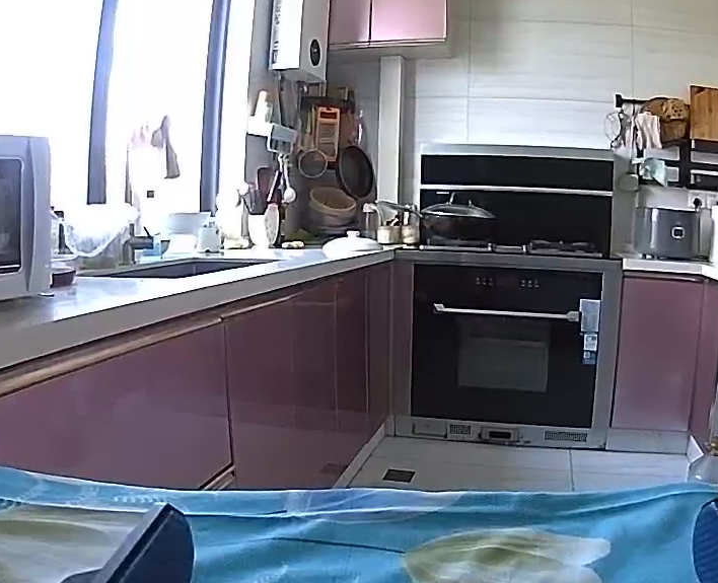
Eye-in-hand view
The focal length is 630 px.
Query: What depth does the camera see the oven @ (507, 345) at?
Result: about 2.43 m
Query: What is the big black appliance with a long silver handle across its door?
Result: An oven
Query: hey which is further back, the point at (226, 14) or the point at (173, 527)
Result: the point at (226, 14)
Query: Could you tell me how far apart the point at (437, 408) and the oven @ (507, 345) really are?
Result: about 0.40 m
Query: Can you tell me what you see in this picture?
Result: I see a bright kitchen with glossy pinkish-purple cabinets, pale worktops, cooking appliances and hanging utensils, with a blue patterned cloth in the foreground.
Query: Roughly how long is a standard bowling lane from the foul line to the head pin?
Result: About 18 metres (60 feet)
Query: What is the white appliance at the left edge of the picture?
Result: It looks like a microwave.
